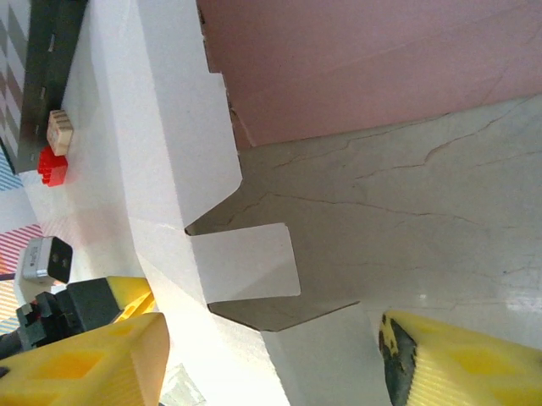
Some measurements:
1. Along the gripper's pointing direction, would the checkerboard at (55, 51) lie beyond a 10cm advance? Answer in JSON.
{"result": true}
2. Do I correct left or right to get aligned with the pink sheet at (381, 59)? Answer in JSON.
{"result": "right"}
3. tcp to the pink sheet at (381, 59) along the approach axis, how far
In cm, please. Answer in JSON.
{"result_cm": 7.4}
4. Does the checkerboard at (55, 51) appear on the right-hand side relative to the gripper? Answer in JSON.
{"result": false}
